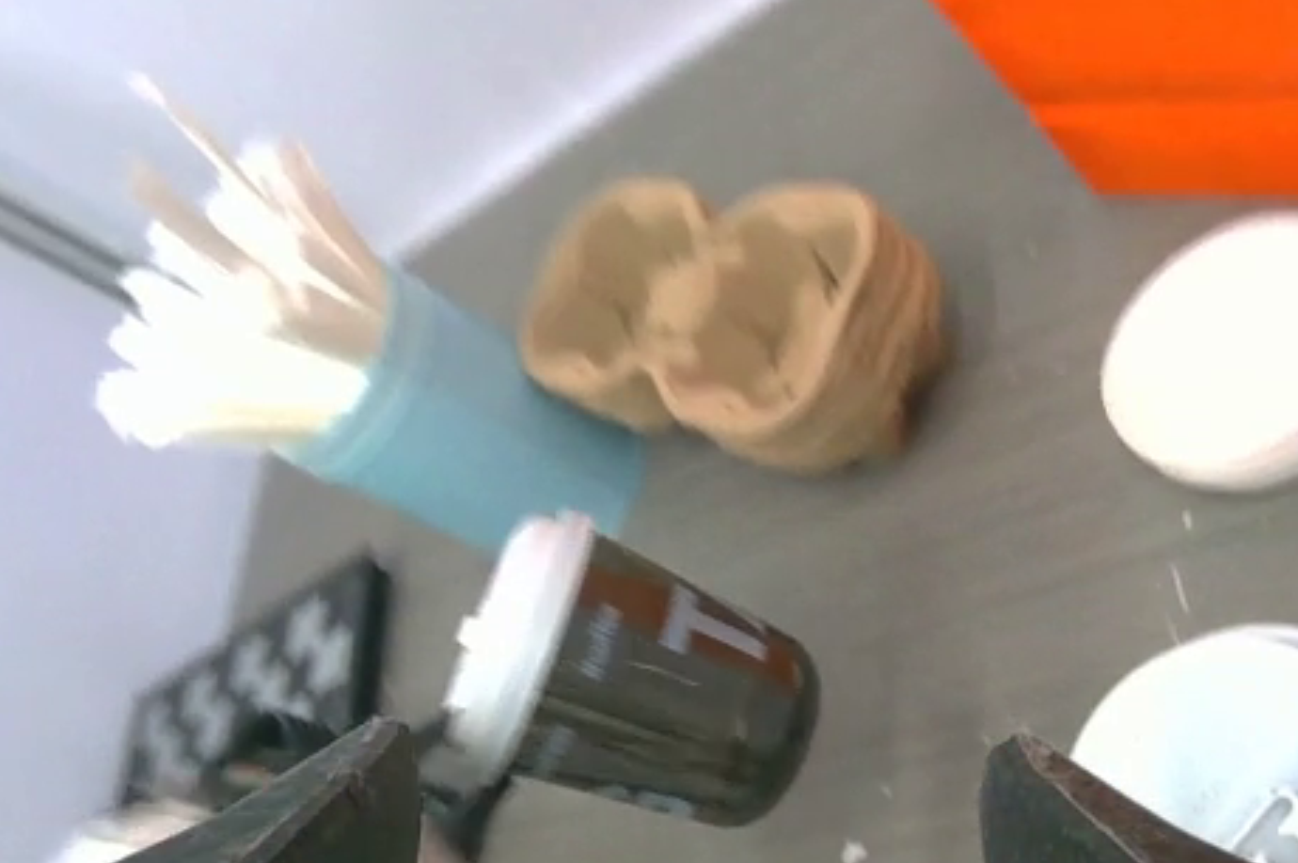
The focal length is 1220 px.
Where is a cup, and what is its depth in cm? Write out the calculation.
Pixel: (633, 698)
Opposite edges: (458, 636), (814, 723)
Size in the image = sqrt((814 - 458)**2 + (723 - 636)**2) = 366 px
True size ~ 11.4 cm
Depth = focal length * true size / size in the image = 1220 * 11.4 / 366 = 38.0 cm
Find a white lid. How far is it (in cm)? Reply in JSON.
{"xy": [1257, 339], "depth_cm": 38.8}
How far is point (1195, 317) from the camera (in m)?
0.407
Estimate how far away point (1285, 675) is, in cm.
27.0
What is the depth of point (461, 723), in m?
0.347
